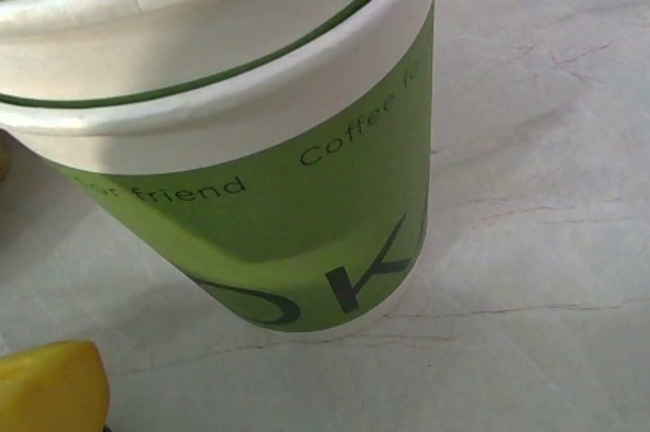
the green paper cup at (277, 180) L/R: Left.
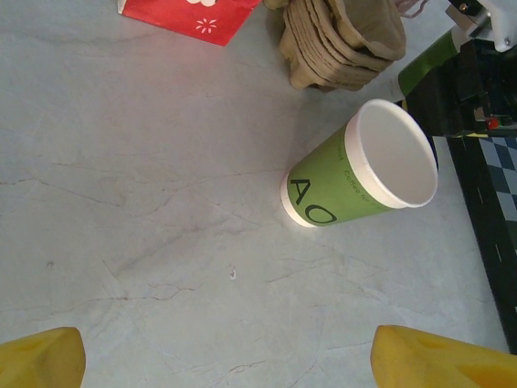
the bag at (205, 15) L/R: Left.
